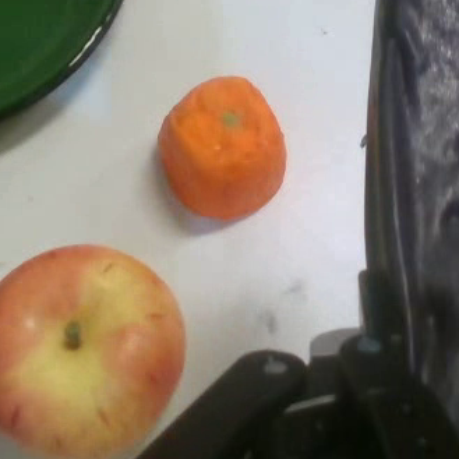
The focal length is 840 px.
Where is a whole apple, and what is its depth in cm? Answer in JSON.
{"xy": [77, 349], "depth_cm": 31.4}
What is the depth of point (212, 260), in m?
0.41
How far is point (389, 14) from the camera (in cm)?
18.2
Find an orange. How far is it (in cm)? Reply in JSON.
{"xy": [222, 148], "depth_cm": 37.6}
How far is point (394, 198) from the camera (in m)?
0.17
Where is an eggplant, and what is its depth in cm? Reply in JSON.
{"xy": [442, 187], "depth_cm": 17.0}
